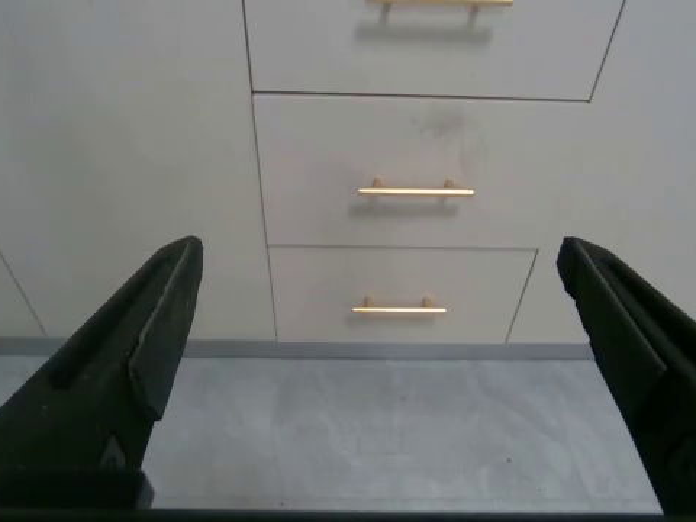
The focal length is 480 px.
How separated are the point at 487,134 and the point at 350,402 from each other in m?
0.51

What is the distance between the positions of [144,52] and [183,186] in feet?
0.59

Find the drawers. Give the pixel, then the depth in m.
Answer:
(416, 160), 0.648 m

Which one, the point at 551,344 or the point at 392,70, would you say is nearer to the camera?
the point at 392,70

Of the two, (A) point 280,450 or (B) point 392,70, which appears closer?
(B) point 392,70

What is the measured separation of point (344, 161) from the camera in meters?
0.65

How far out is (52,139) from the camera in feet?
2.04

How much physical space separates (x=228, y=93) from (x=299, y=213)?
0.639 ft

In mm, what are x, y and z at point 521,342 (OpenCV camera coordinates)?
(339, 160, 927)

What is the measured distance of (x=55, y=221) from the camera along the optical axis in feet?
2.33

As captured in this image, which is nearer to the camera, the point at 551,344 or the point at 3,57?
the point at 3,57

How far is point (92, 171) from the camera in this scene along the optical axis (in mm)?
653

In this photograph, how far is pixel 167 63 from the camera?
0.56m

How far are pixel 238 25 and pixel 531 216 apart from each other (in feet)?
1.59

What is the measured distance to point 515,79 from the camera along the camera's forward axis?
1.906 feet

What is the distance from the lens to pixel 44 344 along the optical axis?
3.001 feet

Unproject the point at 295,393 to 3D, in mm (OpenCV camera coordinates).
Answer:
(-96, 242, 867)

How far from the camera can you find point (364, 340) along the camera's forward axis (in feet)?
2.96
